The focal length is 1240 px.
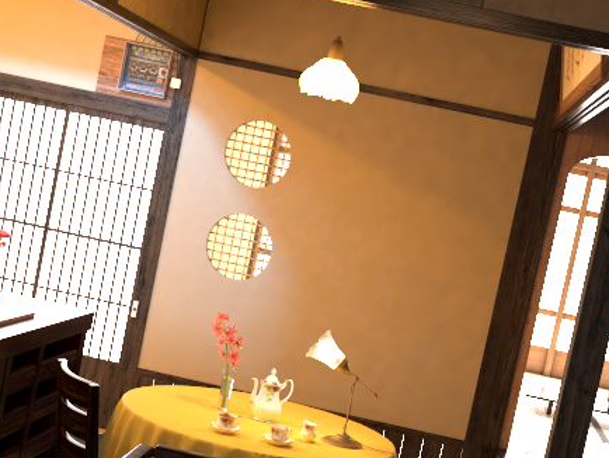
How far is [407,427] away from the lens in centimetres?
779

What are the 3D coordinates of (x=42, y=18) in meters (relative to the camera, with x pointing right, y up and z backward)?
(-1.66, 1.33, -8.04)

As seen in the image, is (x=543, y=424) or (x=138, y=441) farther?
(x=543, y=424)

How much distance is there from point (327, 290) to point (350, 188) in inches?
25.6

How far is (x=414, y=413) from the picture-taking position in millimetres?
7789

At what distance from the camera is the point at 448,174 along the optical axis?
304 inches

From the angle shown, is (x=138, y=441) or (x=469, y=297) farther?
(x=469, y=297)

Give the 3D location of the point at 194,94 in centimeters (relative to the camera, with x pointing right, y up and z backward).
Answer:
(-69, 84, -793)

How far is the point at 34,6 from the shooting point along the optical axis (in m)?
8.05

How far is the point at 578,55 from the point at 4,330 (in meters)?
2.88

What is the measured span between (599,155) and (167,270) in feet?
9.20

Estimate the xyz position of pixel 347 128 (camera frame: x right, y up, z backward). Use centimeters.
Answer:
(27, 62, -781)

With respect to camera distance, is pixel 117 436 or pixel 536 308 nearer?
pixel 117 436

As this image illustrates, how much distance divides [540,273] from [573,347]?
3896 millimetres

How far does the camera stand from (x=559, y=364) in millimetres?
11827

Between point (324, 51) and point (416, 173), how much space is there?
95cm

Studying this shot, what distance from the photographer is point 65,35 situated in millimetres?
8026

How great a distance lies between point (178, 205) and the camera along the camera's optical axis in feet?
26.1

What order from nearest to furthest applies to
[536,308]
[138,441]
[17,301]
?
1. [138,441]
2. [17,301]
3. [536,308]

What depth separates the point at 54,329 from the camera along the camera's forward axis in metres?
5.77

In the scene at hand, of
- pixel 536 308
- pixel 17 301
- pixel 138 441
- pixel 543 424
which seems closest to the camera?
pixel 138 441

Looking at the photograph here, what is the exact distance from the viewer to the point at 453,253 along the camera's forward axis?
25.4 ft

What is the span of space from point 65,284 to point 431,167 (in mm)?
3561
